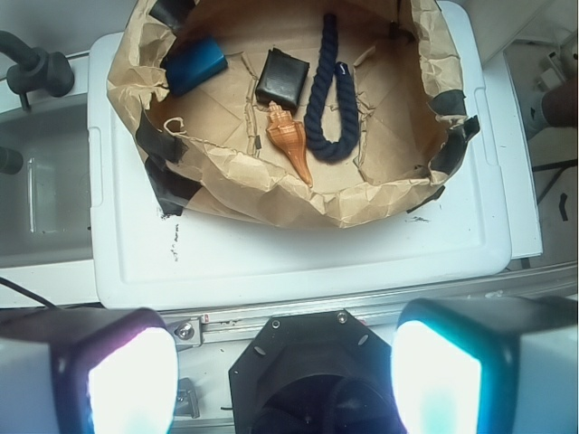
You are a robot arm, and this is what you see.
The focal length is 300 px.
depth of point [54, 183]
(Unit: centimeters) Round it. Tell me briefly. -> Seen from the camera, point [54, 183] lies at a depth of 30 cm.
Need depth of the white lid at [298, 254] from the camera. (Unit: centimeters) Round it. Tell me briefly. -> Relative to the camera, the white lid at [298, 254] sits at a depth of 29 cm.
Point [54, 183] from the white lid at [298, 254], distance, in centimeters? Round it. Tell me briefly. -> As the crow flies, point [54, 183] to the white lid at [298, 254] is 27 cm.
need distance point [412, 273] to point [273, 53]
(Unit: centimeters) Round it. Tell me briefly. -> The direct distance between point [412, 273] and point [273, 53] works out to 25 cm.
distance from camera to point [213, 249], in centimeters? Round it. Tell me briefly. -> Point [213, 249] lies at roughly 29 cm from the camera.
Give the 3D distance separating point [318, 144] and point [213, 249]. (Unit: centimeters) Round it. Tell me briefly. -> A string stretched from point [318, 144] to point [213, 249] would measure 14 cm.
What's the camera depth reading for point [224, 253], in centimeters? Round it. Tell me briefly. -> Along the camera's viewing axis, point [224, 253] is 29 cm out.
